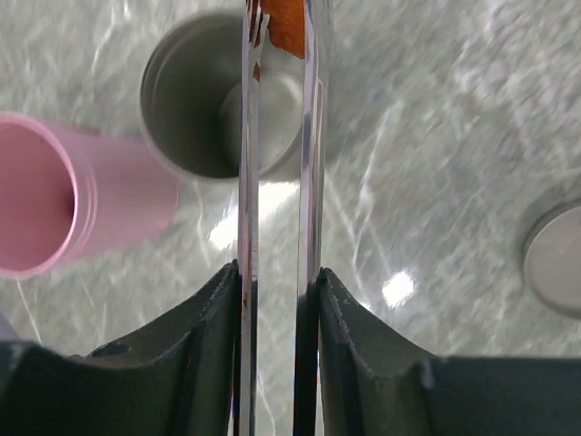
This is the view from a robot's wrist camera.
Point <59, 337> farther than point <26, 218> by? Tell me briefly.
0.114 m.
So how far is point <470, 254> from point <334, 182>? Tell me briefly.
0.145 m or so.
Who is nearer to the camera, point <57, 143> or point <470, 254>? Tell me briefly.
Point <57, 143>, it seems.
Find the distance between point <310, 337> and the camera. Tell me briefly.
0.122 m.
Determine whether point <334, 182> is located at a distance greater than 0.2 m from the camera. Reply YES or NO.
YES
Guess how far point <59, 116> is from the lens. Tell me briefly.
The camera is 0.430 m from point <59, 116>.
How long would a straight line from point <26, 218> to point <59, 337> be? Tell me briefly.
Just about 0.177 m.
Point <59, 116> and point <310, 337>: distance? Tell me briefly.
~0.417 m
